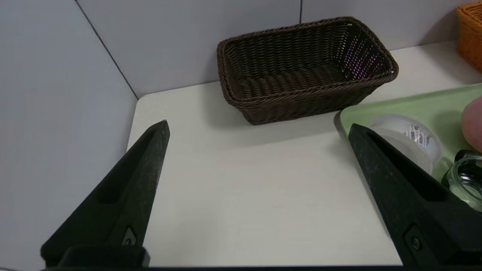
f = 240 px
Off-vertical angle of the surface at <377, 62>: 15°
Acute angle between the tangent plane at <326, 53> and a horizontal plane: 86°
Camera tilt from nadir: 39°
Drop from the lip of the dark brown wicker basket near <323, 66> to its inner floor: 0.09 meters
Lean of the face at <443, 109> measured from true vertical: 89°
